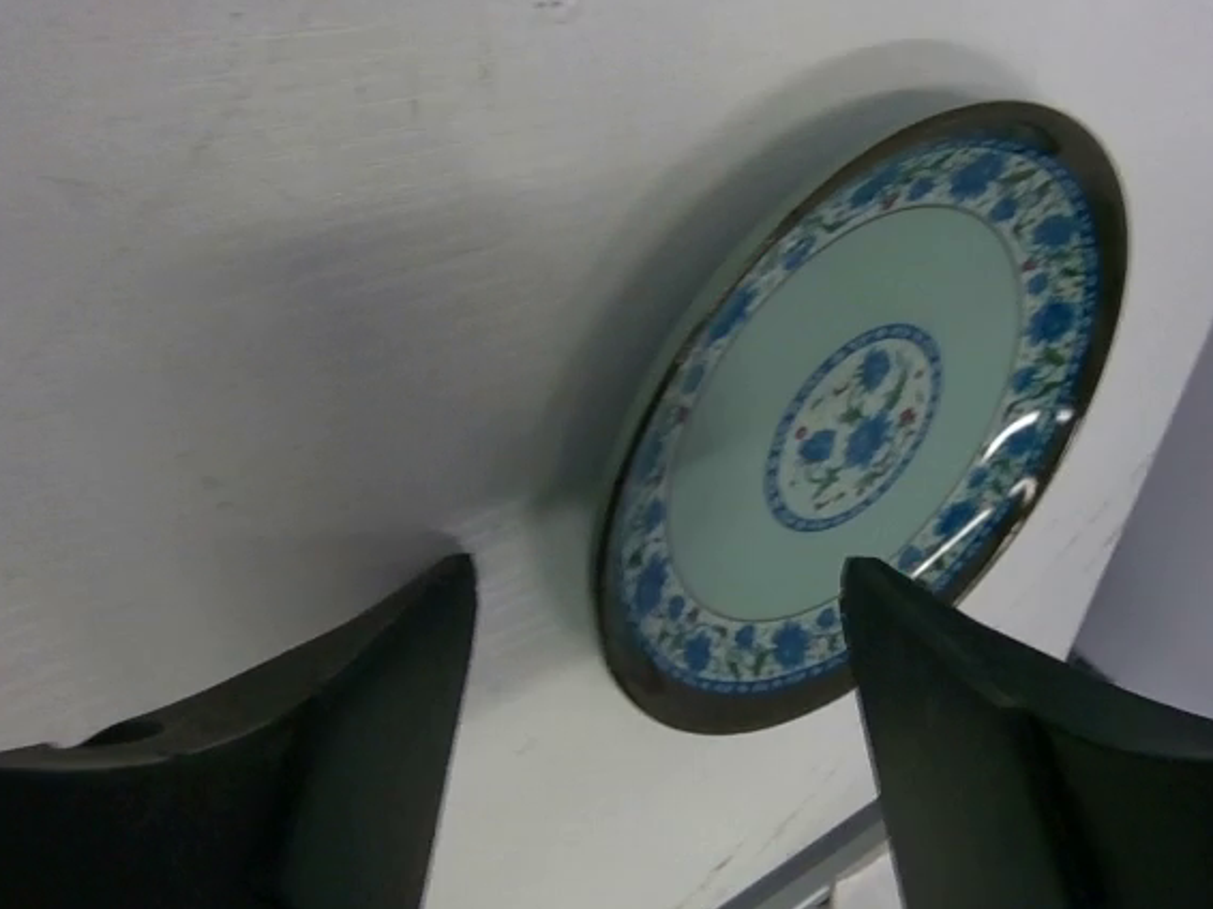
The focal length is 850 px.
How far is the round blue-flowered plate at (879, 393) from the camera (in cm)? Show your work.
Real span ≈ 14.8 cm
Edges: (640, 705), (1084, 132)
Apparent span = √((1084 − 640)² + (705 − 132)²) = 725 px
Depth = focal length × real span / apparent span = 850 × 14.8 / 725 = 17.4 cm
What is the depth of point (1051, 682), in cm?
8.7
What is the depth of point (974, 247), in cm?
18.1
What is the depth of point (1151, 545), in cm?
37.5
